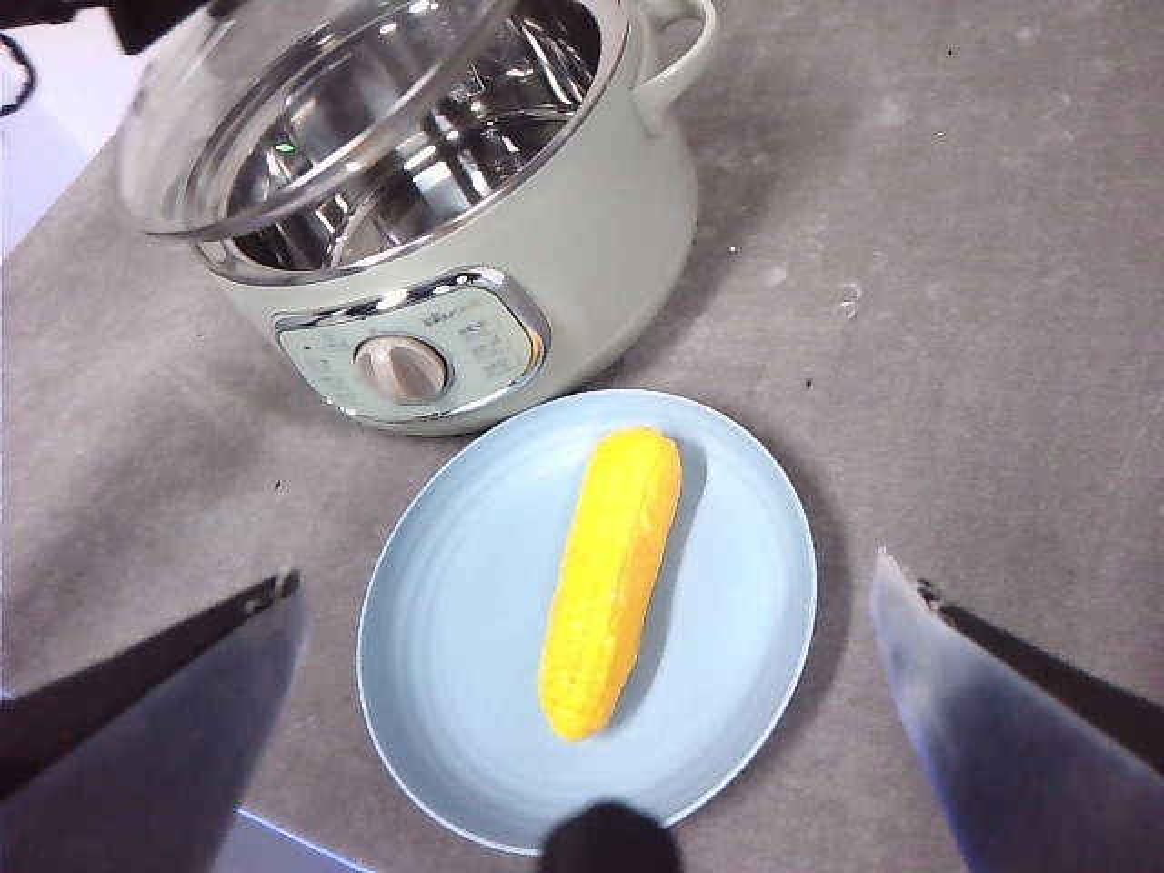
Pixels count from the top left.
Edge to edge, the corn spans 3.8 cm.
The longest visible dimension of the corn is 13.1 cm.
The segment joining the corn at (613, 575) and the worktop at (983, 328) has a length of 20.0 cm.
